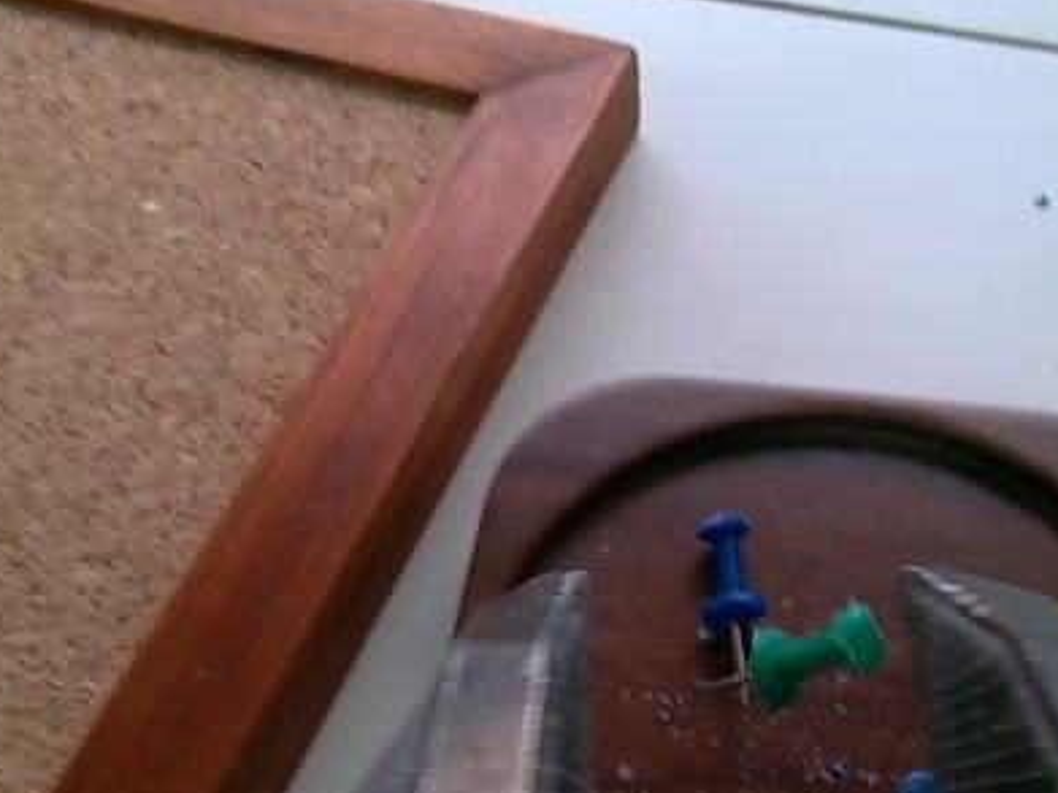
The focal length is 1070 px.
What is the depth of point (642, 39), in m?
0.19
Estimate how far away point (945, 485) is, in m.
0.14
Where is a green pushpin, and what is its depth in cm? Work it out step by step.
Pixel: (853, 640)
Edges: (754, 675), (874, 626)
Size in pixels = √((874 - 754)² + (675 - 626)²) = 130 px
Physical size ≈ 1.5 cm
Depth = focal length × physical size / size in pixels = 1070 × 1.5 / 130 = 12.3 cm
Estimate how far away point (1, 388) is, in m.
0.15
